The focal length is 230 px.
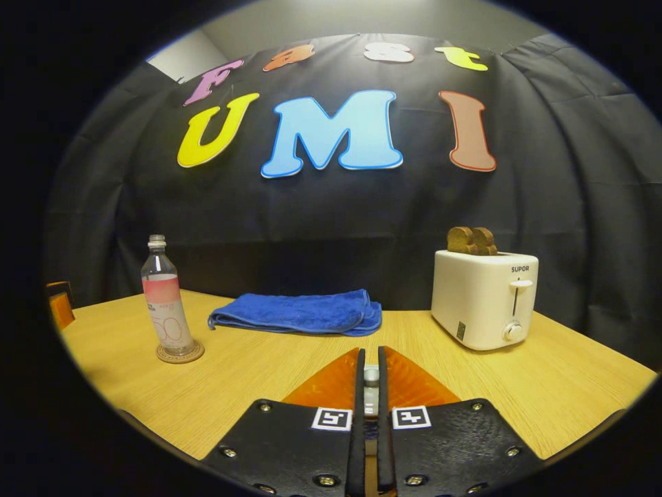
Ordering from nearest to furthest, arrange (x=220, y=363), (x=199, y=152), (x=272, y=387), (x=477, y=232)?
(x=272, y=387) → (x=220, y=363) → (x=477, y=232) → (x=199, y=152)

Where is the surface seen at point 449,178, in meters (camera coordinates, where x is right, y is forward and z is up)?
(0.282, 0.457, 0.199)

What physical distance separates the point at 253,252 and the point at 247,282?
0.321 feet

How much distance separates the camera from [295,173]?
1.699 feet

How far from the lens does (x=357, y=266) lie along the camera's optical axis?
0.506m

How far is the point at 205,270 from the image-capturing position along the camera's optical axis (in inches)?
23.72

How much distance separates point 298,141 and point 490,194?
0.523 metres

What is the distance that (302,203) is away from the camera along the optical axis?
0.518 metres

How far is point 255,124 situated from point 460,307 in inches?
28.73

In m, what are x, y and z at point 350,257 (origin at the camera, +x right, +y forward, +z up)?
(0.045, 0.507, -0.024)

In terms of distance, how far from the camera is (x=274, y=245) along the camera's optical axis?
540mm

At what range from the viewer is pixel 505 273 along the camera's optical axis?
8.78 inches

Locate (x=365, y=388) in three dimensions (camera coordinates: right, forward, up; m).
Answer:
(0.014, 0.090, -0.080)

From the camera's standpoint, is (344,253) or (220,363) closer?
(220,363)

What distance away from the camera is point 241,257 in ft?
1.849

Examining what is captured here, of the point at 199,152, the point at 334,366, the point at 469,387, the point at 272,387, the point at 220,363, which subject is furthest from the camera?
the point at 199,152

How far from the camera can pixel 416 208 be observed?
0.473 metres

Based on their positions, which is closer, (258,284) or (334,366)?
(334,366)

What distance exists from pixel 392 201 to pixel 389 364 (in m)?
0.433

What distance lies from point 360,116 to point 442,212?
1.181 ft

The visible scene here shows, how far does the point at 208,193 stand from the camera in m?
0.568

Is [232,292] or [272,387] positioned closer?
[272,387]

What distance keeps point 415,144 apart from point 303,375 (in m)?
0.586
